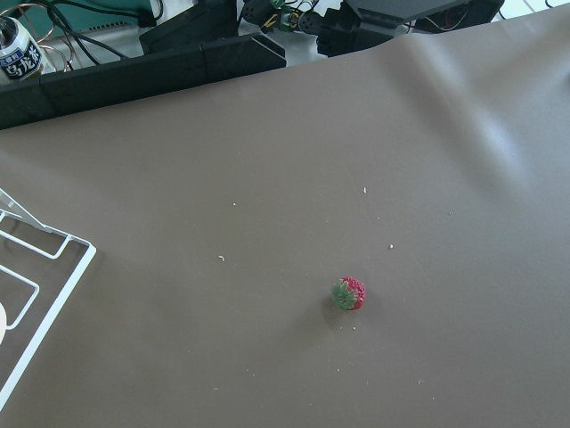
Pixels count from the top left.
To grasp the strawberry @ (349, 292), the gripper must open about 32 millimeters.
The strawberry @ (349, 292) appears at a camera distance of 383 millimeters.
